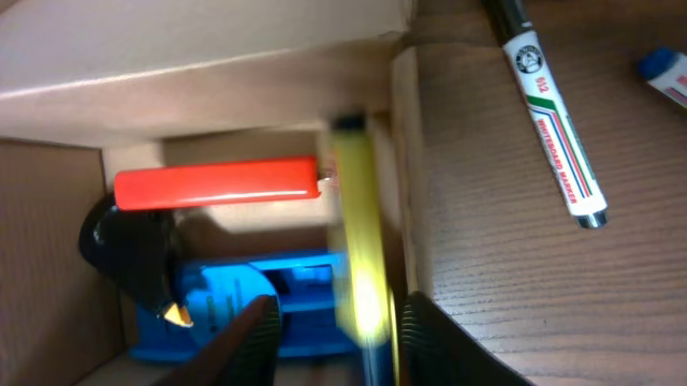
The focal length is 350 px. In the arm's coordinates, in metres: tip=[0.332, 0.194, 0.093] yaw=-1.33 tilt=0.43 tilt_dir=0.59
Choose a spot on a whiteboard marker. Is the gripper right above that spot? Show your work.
Whiteboard marker: pixel (564, 150)
Where the gripper would land: (356, 279)
Offset right in the picture ≈ 0.093 m
Offset up in the picture ≈ 0.053 m
Picture right, in the arm's axes = (cos(yaw), sin(yaw)) = (cos(-1.33), sin(-1.33)) = (0.238, -0.971)
Picture up, in the arm's axes = (-sin(yaw), cos(yaw)) = (0.971, 0.238)
Move = offset right · picture right + offset up · picture up = 0.093 · (0.238, -0.971) + 0.053 · (0.971, 0.238) = (0.074, -0.078) m
Target = tip + move = (0.332, 0.194) + (0.074, -0.078) = (0.406, 0.116) m
Length of the move = √(0.074² + (-0.078)²) = 0.108 m
Lined up (within 0.02 m)? 0.108 ≥ 0.02, so no
